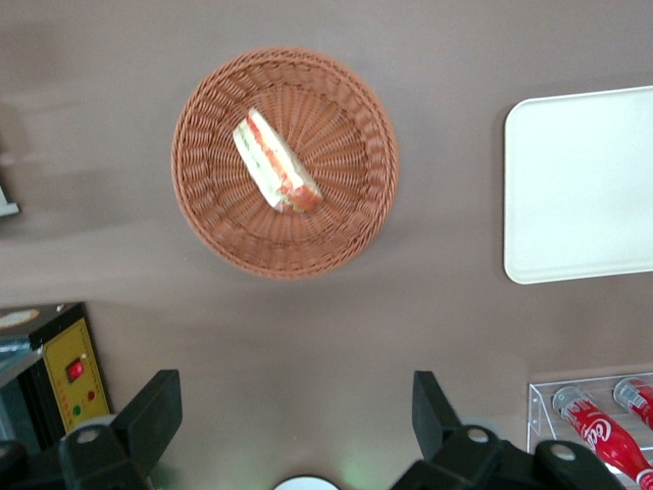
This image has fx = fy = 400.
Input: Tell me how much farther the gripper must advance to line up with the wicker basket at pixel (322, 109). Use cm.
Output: approximately 40.2 cm
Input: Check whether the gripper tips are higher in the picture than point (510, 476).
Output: yes
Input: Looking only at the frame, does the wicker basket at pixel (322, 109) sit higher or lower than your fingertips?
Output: higher
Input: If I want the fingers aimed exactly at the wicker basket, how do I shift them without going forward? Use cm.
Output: 0.6 cm right, 17.7 cm up
